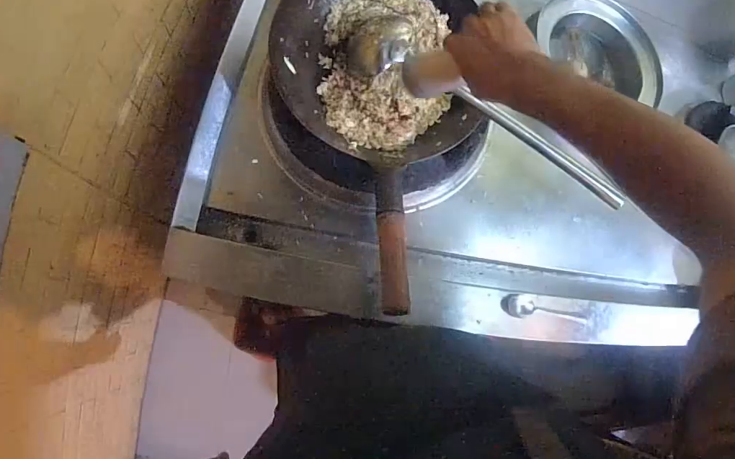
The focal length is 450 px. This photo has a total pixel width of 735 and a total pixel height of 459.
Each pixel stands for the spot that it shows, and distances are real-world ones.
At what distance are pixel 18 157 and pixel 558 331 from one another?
34.39 inches

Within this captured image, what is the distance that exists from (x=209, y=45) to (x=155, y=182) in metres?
0.412

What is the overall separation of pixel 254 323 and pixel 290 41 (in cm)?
65.1

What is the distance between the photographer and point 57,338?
674 mm

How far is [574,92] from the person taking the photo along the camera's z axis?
32.6 cm

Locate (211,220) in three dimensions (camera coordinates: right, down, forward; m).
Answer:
(-0.249, -0.011, 0.683)

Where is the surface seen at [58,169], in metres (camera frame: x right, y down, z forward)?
(-0.520, -0.086, 0.612)

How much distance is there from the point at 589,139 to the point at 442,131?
1.175 feet

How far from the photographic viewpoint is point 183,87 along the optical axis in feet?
3.477

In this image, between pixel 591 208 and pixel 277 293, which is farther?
pixel 591 208

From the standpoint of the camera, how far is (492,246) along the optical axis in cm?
70.7

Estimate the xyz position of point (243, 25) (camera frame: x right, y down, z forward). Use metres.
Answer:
(-0.219, -0.353, 0.697)

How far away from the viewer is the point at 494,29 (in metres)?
0.379

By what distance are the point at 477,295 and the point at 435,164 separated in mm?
210

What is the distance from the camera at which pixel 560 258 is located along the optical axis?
2.359ft

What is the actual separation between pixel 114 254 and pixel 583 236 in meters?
0.959

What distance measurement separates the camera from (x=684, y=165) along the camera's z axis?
26.3 centimetres

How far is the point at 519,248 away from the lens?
0.708 meters

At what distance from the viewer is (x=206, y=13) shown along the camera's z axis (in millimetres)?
1038
